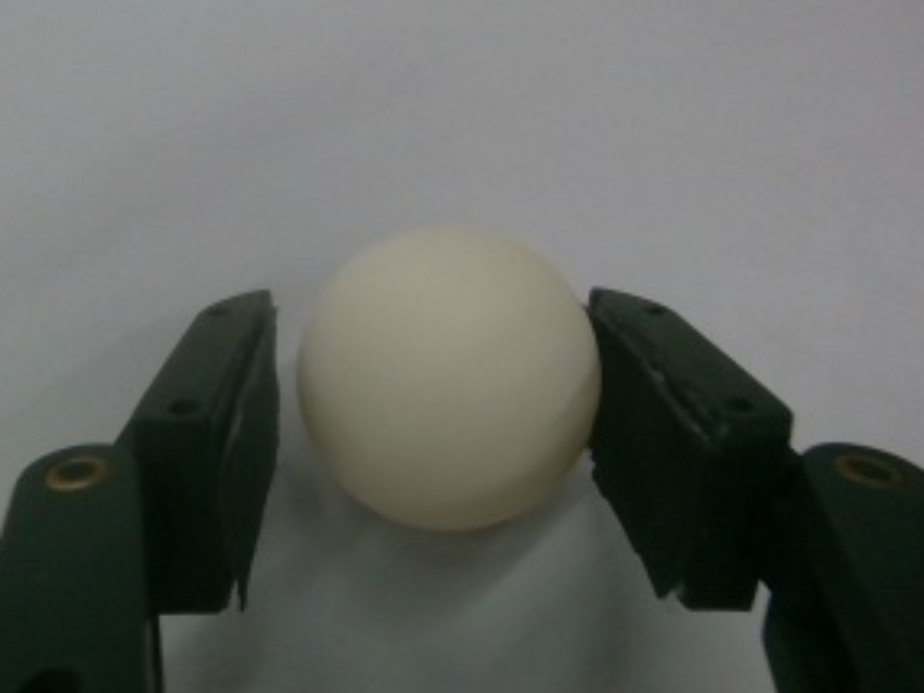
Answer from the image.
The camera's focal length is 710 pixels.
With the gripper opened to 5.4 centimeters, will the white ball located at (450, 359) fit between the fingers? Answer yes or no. yes
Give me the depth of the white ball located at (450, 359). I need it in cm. 7.0
